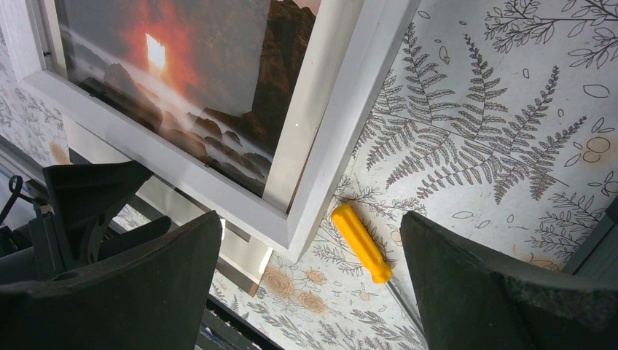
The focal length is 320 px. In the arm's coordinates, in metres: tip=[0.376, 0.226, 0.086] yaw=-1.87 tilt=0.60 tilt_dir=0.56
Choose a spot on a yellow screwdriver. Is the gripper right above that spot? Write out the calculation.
Yellow screwdriver: at (346, 220)
Where the gripper would land: (367, 154)
Offset right in the image ≈ -0.007 m
Offset up in the image ≈ -0.048 m
Image right, in the arm's axes = (cos(yaw), sin(yaw)) = (cos(-1.87), sin(-1.87)) = (-0.295, -0.956)
Image up, in the arm's axes = (-sin(yaw), cos(yaw)) = (0.956, -0.295)
Move = offset right * image right + offset up * image up = -0.007 * (-0.295, -0.956) + (-0.048) * (0.956, -0.295) = (-0.044, 0.021) m
Target = tip + move = (0.376, 0.226) + (-0.044, 0.021) = (0.332, 0.247) m
Length of the move = sqrt((-0.044)^2 + 0.021^2) = 0.049 m
Lined up (within 0.02 m)? 0.049 >= 0.02, so no
